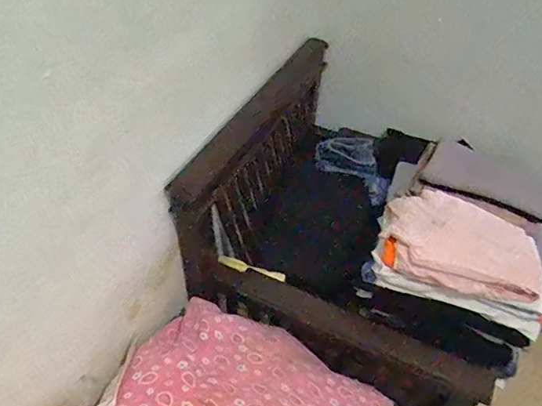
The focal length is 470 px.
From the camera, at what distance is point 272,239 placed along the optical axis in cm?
105.0

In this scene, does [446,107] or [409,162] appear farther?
[409,162]

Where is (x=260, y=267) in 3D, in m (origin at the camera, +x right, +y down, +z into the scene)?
(-0.023, 0.147, 1.057)

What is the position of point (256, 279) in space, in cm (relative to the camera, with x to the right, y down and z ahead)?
(-3.4, 17.5, 107.0)

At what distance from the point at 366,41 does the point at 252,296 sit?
71.1 cm

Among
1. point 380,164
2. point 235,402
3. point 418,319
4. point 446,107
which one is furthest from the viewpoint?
point 380,164

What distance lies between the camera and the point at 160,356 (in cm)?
85.3

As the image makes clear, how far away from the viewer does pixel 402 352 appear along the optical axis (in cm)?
102.6

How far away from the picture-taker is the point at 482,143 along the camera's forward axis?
1198 millimetres

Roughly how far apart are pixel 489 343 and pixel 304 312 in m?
0.388

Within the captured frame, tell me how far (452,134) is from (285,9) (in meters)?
0.552

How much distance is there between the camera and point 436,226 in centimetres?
90.8

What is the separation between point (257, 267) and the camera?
105.5 cm

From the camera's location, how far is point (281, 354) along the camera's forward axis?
0.927 m

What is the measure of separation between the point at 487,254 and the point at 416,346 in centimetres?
27.6

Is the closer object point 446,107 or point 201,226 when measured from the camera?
point 201,226

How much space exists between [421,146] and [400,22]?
40.5 centimetres

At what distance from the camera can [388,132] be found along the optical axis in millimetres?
1345

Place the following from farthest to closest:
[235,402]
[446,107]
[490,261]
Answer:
[446,107], [490,261], [235,402]

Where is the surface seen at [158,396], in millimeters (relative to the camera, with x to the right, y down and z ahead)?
(-184, 319, 764)

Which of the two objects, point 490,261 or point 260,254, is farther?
point 260,254

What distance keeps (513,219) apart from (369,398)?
21.02 inches

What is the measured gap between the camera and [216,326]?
94.7cm
